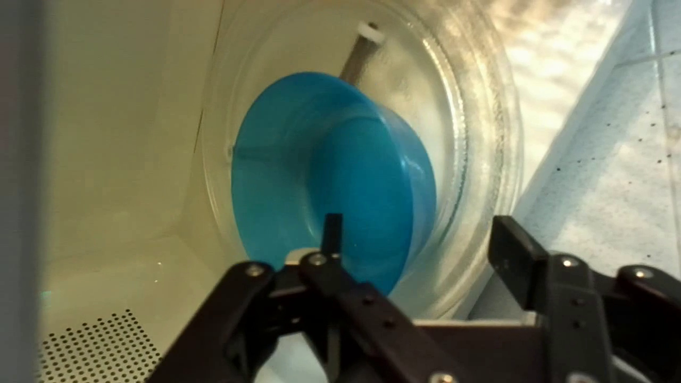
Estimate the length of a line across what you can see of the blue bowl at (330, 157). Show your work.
True size ≈ 12.0 cm
Edges: (233, 154), (435, 203)
Size in the image = √((435 − 233)² + (203 − 154)²) = 208 px
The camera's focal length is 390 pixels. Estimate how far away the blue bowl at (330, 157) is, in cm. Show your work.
Depth = focal length × true size / size in the image = 390 × 12.0 / 208 = 22.5 cm
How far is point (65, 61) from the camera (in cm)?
25.9
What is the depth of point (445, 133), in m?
0.202
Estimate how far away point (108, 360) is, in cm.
28.2
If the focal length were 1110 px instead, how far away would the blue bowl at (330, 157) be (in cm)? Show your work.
Depth = focal length × true size / size in the image = 1110 × 12.0 / 208 = 64.0 cm
